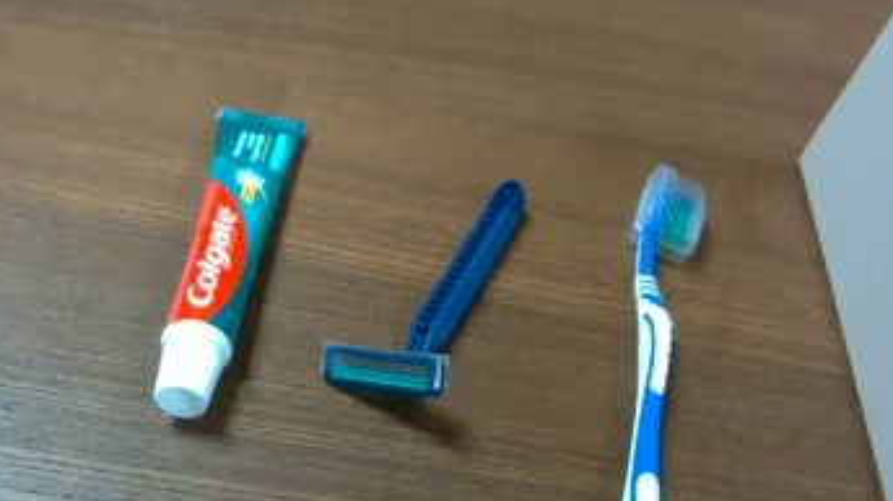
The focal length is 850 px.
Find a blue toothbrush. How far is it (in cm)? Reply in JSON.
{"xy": [668, 227], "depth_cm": 31.2}
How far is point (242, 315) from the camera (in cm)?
28.1
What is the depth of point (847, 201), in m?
0.310
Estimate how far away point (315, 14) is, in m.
0.403
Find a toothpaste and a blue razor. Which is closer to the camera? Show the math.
Toothpaste: pixel (258, 141), depth ≈ 32.2 cm
Blue razor: pixel (408, 375), depth ≈ 25.6 cm
Comparison: 25.6 < 32.2
Answer: blue razor
